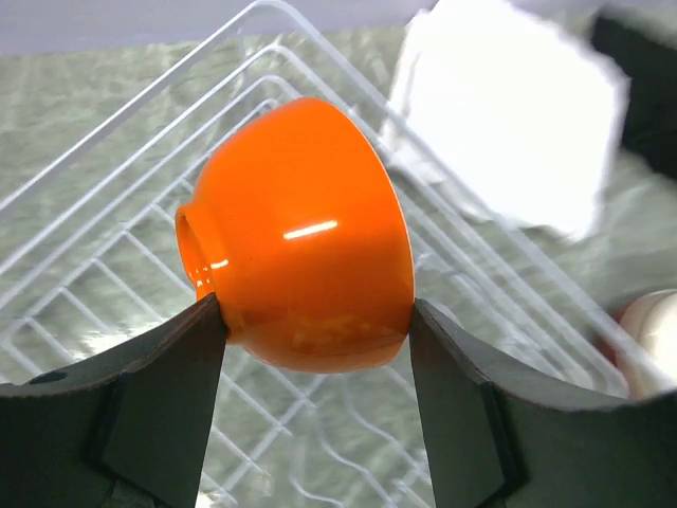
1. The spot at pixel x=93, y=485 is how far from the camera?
2.7 inches
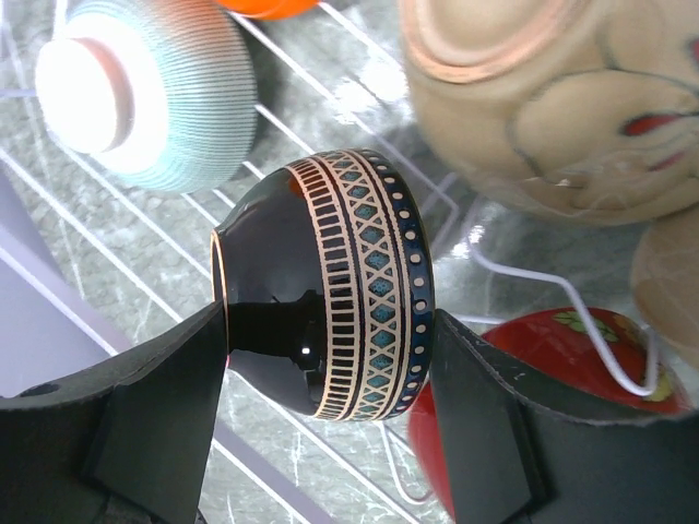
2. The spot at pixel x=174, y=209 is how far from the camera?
12.0 inches
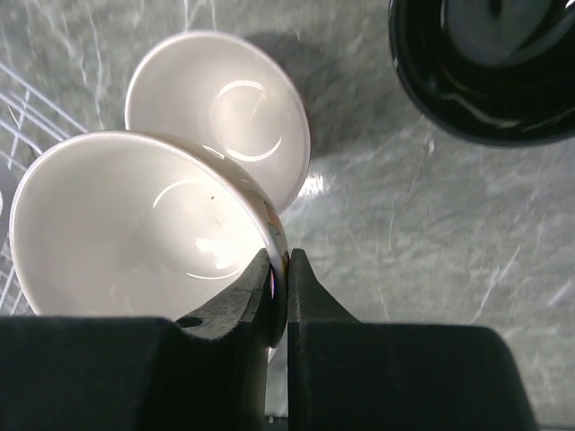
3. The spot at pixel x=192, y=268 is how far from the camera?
7.4 inches
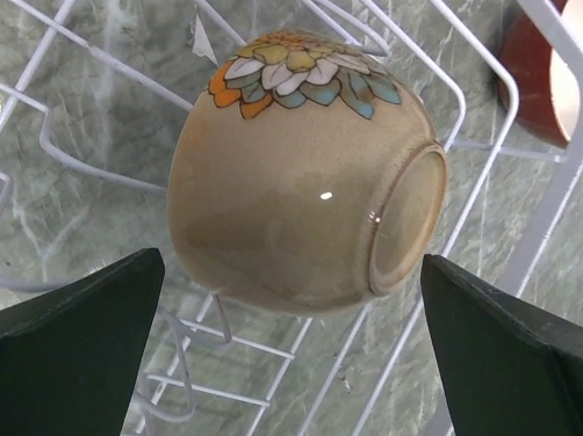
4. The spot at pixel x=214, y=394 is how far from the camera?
10.4 inches
